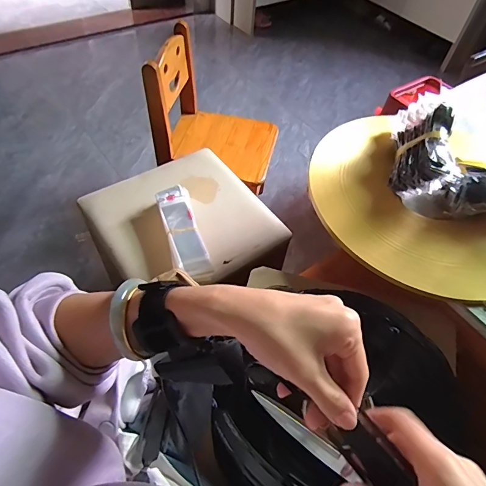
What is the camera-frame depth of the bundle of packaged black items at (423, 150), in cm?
57.8
